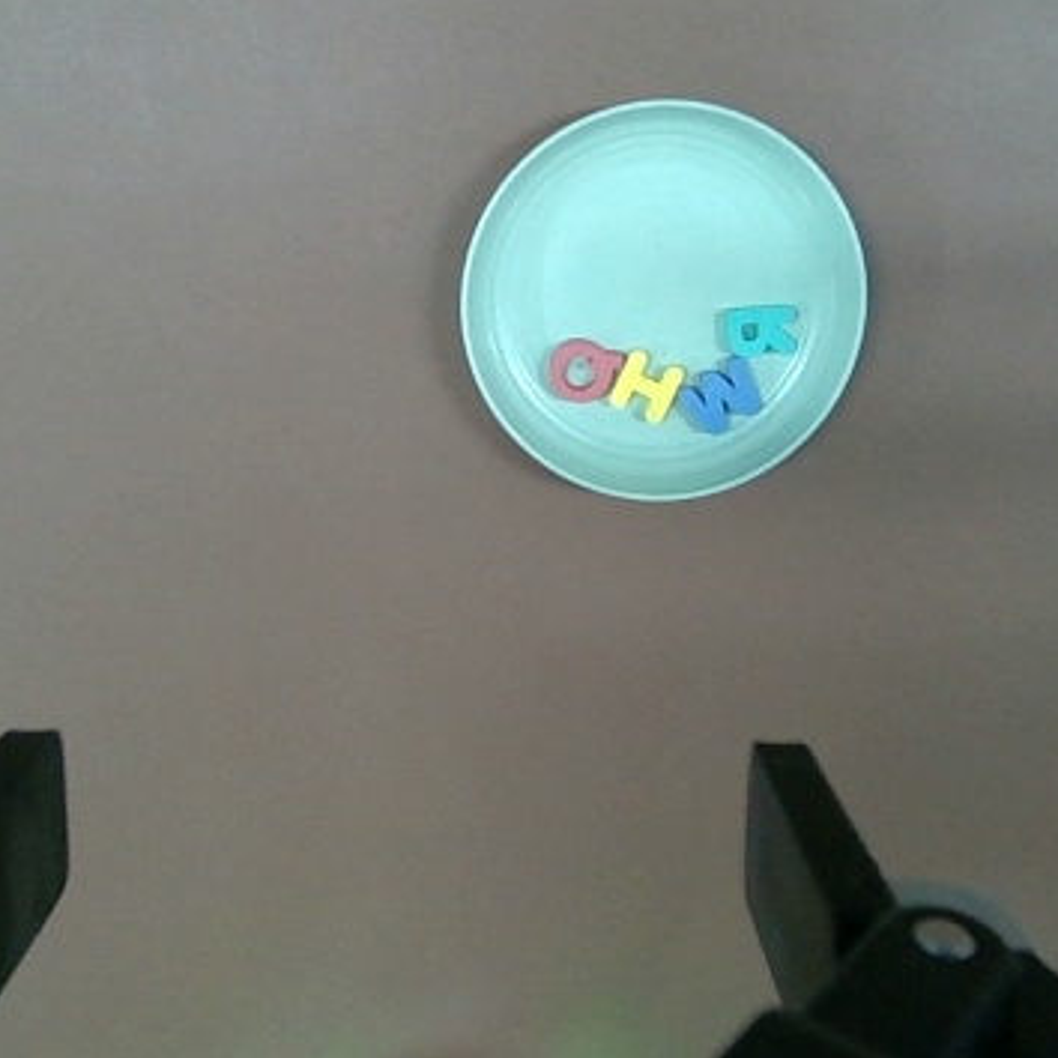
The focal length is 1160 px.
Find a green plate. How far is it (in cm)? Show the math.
Pixel: (661, 216)
Edges: (461, 300), (865, 300)
Span in the image = 865 - 461 = 404 px
Actual span: about 19.8 cm
Distance from the camera = focal length * actual span / span in the image = 1160 * 19.8 / 404 = 56.9 cm
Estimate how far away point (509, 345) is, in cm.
59.4
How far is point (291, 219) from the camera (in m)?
0.589
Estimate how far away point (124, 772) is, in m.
0.650
